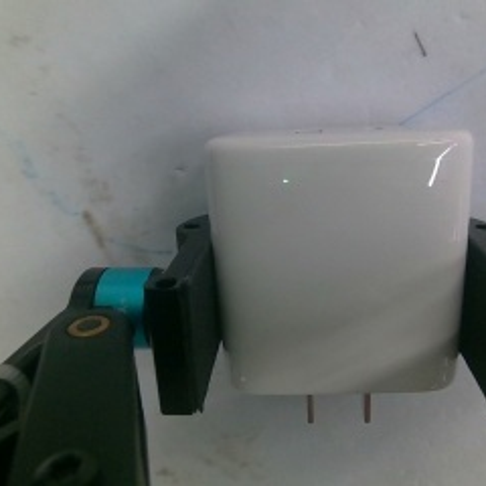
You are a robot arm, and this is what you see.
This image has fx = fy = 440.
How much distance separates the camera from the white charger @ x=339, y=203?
6.7 centimeters

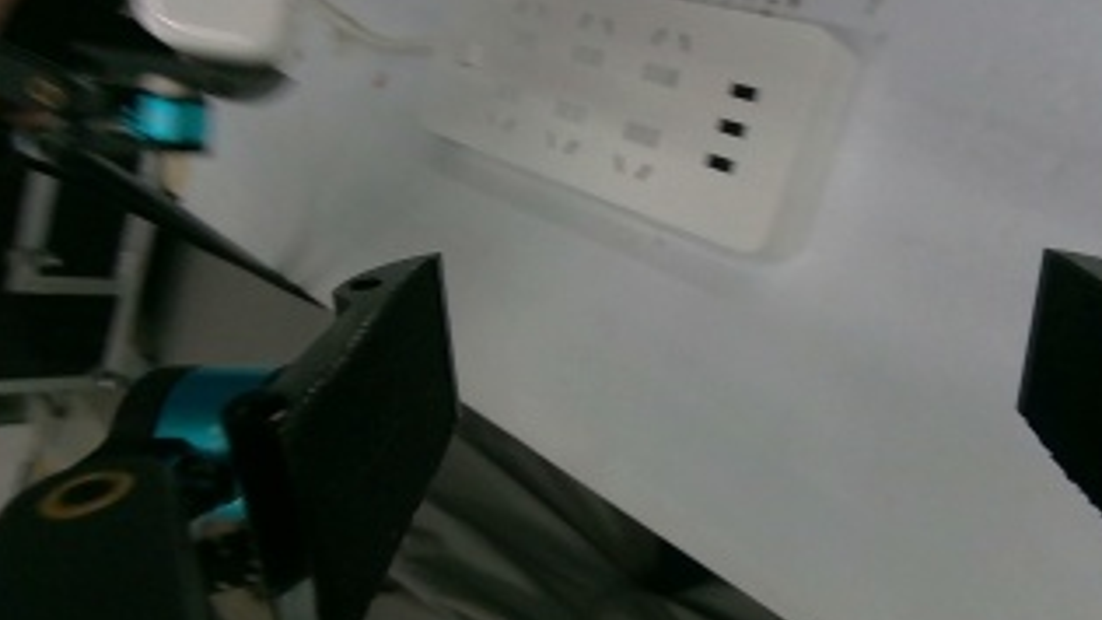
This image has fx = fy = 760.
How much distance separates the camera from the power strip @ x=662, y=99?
31.1 centimeters

